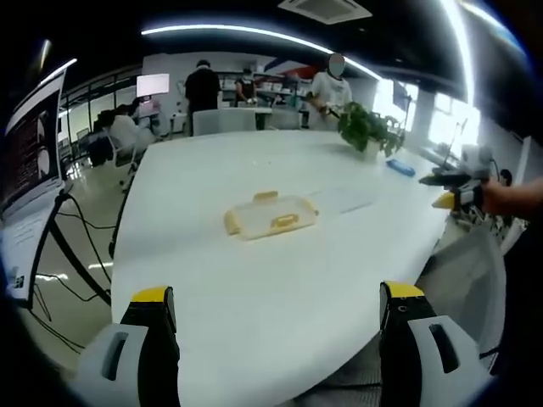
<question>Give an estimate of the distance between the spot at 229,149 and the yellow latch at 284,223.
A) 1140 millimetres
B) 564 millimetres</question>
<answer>B)</answer>
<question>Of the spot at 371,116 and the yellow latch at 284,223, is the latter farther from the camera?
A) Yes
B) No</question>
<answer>B)</answer>
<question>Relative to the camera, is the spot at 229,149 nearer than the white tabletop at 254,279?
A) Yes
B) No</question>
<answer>B)</answer>
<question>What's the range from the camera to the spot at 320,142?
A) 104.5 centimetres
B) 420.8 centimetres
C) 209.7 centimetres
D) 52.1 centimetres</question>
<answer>A)</answer>
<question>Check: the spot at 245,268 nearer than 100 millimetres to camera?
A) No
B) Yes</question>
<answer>A)</answer>
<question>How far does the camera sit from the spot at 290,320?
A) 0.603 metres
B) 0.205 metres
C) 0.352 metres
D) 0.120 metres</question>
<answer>B)</answer>
